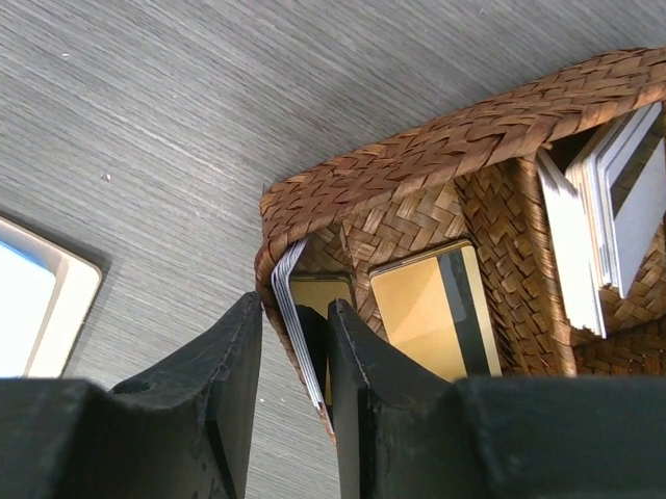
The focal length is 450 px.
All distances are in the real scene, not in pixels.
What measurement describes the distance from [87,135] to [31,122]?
0.03 meters

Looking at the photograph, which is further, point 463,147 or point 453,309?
point 453,309

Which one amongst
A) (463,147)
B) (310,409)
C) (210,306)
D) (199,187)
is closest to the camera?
(463,147)

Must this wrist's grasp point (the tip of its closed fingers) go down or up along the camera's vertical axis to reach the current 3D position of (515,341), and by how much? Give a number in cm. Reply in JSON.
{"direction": "down", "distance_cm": 2.7}

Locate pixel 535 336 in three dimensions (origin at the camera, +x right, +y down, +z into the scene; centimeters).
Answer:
(8.6, 3.7, 19.8)

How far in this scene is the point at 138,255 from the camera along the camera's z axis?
221mm

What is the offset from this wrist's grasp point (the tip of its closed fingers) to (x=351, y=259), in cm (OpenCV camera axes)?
(2.2, -1.3, 7.2)

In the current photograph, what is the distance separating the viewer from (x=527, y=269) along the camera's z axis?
182mm

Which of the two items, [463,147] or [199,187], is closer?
[463,147]

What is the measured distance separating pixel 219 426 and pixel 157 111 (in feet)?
0.55

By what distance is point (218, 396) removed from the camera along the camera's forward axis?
0.07 metres

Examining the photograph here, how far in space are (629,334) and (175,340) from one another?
0.814 ft

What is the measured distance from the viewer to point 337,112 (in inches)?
8.14

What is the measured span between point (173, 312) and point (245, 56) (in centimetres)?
13.3

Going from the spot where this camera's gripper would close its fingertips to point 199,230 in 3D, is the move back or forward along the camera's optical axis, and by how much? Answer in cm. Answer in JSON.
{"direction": "forward", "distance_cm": 7.1}

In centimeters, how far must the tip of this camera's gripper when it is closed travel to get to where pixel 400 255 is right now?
9.4

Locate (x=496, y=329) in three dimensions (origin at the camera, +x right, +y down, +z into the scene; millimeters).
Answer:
(85, 41, 239)

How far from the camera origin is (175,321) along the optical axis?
236 mm

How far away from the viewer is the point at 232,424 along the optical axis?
0.09m

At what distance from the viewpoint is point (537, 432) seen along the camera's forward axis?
0.110ft

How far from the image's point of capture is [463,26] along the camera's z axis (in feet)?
0.66

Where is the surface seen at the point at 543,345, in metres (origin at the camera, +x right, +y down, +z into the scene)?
(0.087, 0.040, 0.193)

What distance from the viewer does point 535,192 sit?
15.8 centimetres

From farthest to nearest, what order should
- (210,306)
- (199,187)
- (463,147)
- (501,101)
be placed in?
(210,306), (199,187), (501,101), (463,147)

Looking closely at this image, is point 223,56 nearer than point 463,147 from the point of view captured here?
No

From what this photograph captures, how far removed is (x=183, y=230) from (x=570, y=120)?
168mm

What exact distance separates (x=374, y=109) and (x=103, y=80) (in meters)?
0.12
